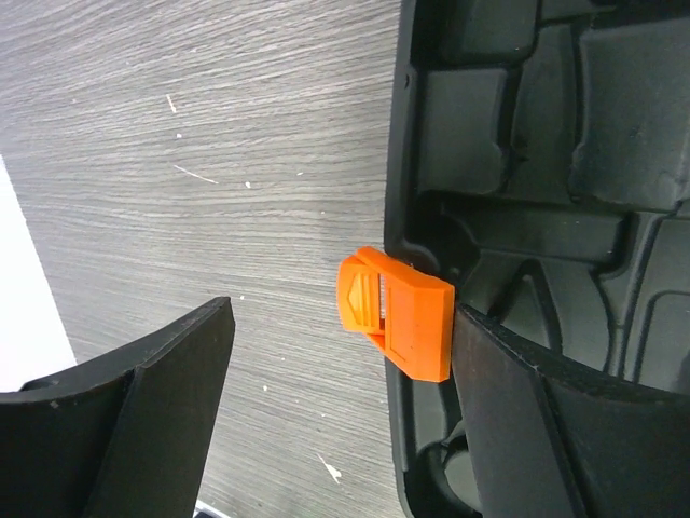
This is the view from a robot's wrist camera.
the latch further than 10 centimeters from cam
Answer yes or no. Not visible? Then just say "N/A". yes
